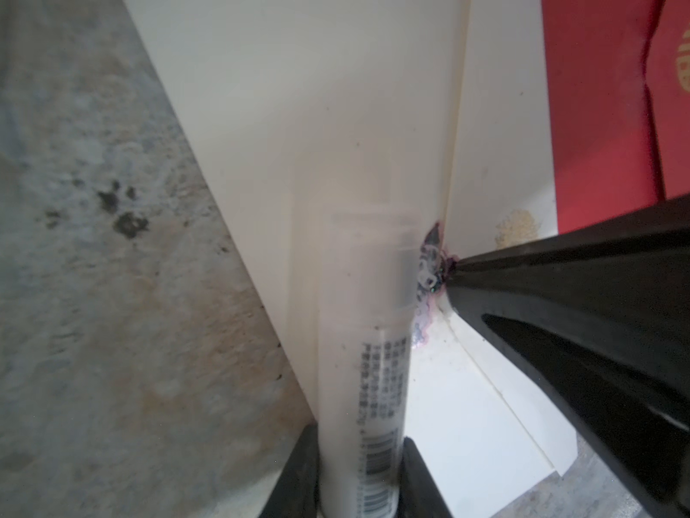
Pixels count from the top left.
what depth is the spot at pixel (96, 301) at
About 2.7 inches.
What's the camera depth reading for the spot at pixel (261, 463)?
Its depth is about 3.5 inches.
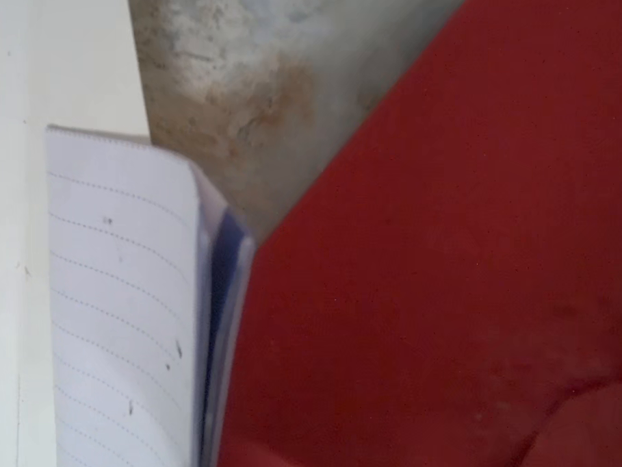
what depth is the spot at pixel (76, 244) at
About 3.9 inches.
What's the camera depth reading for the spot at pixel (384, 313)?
Its depth is about 3.7 inches.
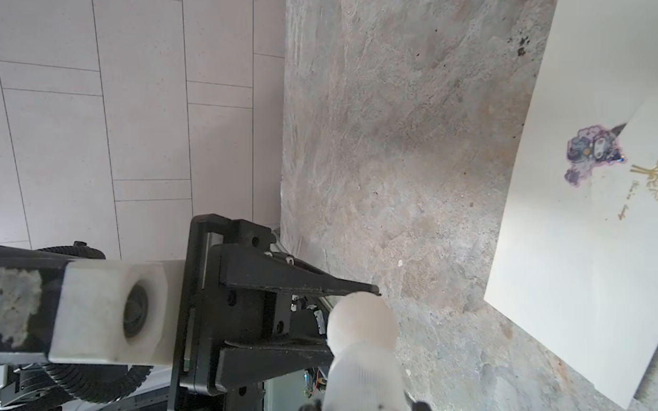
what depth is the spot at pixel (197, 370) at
About 7.1 inches.
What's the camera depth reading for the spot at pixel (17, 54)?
Its depth is about 23.9 inches.
